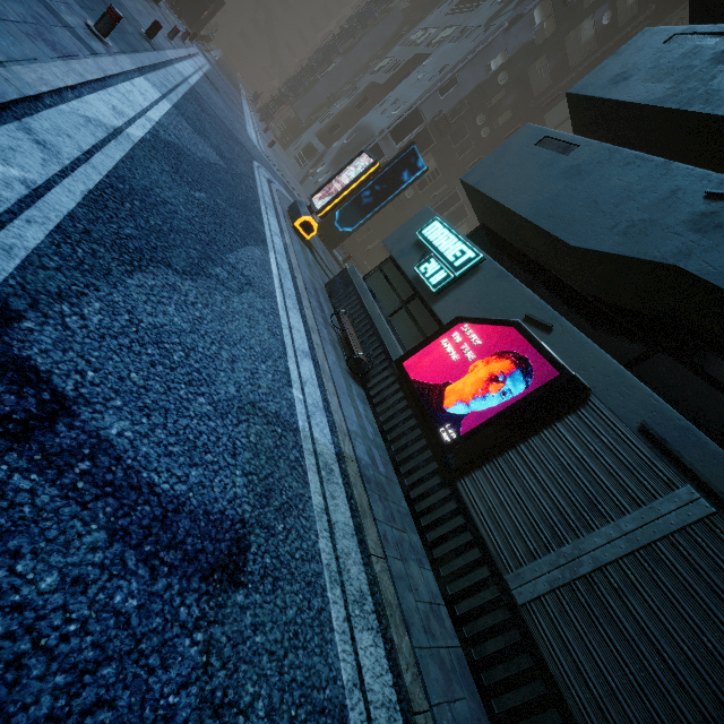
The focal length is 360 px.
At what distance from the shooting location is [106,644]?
1.59 meters

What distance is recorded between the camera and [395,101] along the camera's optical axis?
2330 cm

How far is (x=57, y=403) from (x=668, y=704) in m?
5.23

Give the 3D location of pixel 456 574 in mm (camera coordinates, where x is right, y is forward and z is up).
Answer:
(1187, 4551, -2666)

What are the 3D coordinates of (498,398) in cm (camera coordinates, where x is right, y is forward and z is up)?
(208, 552, -56)

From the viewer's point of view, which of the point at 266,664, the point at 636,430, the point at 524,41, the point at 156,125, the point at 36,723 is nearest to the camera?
the point at 36,723

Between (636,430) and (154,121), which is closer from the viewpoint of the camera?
(636,430)

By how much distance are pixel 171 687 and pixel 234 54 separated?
298 feet

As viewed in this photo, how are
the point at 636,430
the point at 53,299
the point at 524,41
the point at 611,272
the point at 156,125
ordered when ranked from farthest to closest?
the point at 524,41 → the point at 156,125 → the point at 611,272 → the point at 636,430 → the point at 53,299

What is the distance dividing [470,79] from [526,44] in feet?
11.9

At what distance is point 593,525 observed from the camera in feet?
13.2

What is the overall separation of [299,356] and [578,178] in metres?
6.35

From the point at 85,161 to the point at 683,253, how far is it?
758 centimetres

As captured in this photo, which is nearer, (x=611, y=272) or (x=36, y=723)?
(x=36, y=723)

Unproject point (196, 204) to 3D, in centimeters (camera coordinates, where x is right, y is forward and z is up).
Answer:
(-268, 585, 255)

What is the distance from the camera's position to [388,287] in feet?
30.2

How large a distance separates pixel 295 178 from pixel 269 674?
27506 mm

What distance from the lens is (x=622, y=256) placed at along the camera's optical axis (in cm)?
561

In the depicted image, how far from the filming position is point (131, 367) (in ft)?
8.74

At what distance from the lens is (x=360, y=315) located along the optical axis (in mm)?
8586

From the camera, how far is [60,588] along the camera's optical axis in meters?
1.58

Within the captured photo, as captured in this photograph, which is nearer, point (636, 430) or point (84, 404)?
point (84, 404)

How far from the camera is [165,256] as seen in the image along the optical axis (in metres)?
4.04
